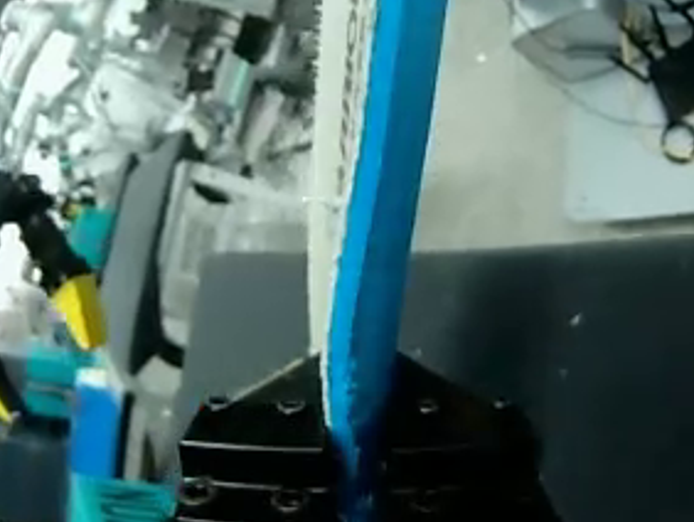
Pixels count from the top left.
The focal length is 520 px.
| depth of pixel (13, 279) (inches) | 181 |
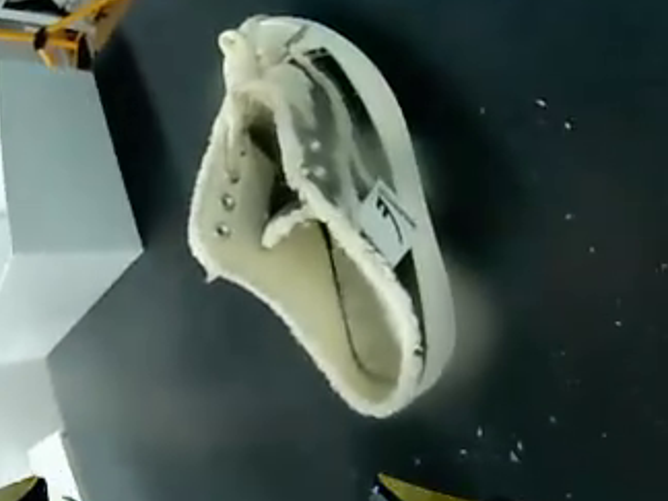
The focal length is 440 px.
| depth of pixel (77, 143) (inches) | 16 |
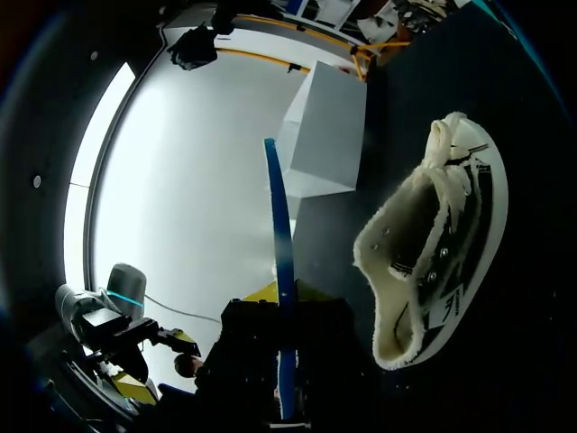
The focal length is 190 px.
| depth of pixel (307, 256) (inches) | 21 |
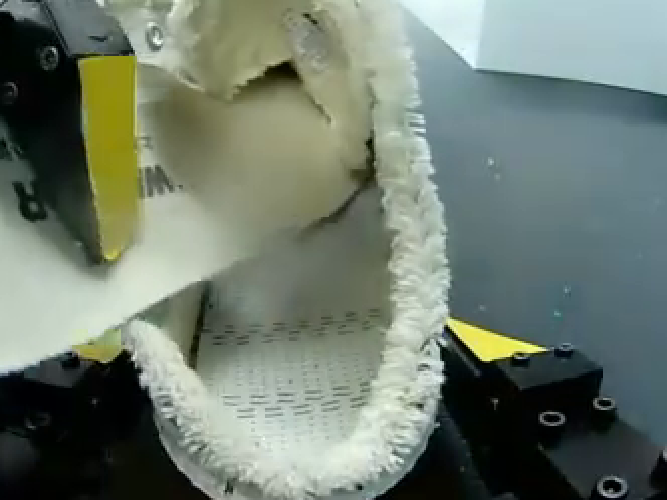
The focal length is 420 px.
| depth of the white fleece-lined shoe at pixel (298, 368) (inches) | 4 |
